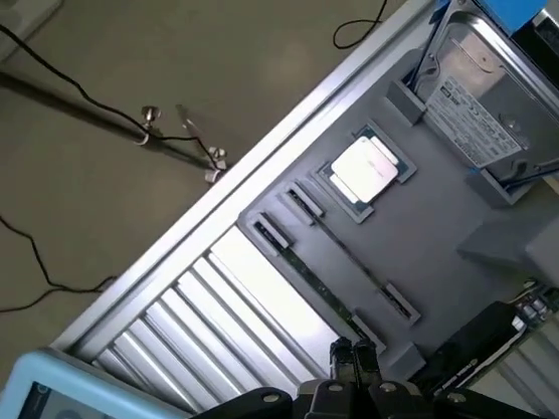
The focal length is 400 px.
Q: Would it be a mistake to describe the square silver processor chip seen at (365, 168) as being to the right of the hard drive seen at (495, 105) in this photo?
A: yes
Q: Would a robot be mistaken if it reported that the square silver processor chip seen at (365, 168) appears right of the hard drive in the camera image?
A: yes
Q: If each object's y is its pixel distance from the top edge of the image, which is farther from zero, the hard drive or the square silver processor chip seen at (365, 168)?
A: the square silver processor chip
